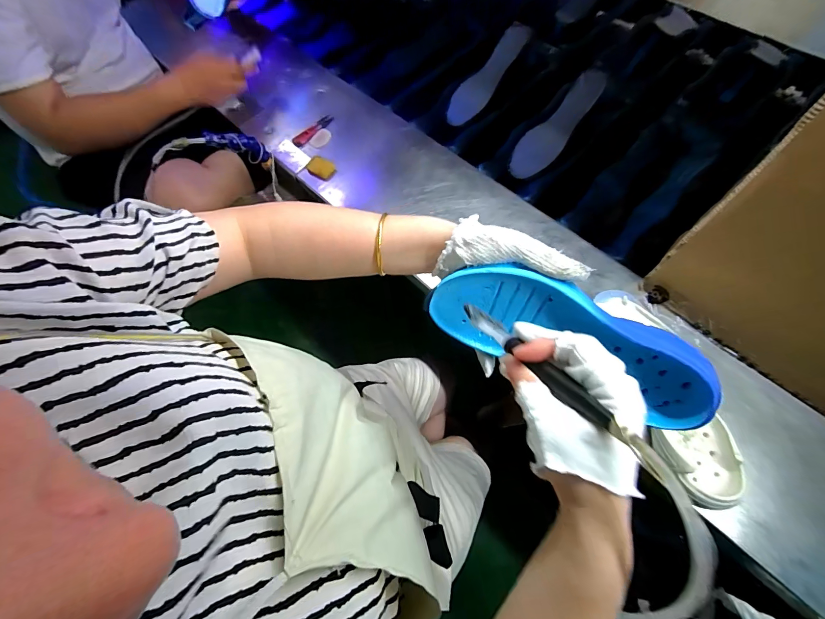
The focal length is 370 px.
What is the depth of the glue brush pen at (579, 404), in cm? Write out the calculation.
Opposite edges: (464, 305), (670, 470)
True span across the line of sight ≈ 18.4 cm
Span in pixels = √((670 − 464)² + (470 − 305)²) = 264 px
Distance from the camera = focal length × true span ÷ span in pixels = 370 × 18.4 ÷ 264 = 25.8 cm
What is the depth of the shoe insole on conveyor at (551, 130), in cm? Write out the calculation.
Opposite edges: (607, 75), (511, 176)
True span across the line of sight ≈ 26.5 cm
Span in pixels = √((607 − 511)² + (176 − 75)²) = 139 px
Distance from the camera = focal length × true span ÷ span in pixels = 370 × 26.5 ÷ 139 = 70.5 cm
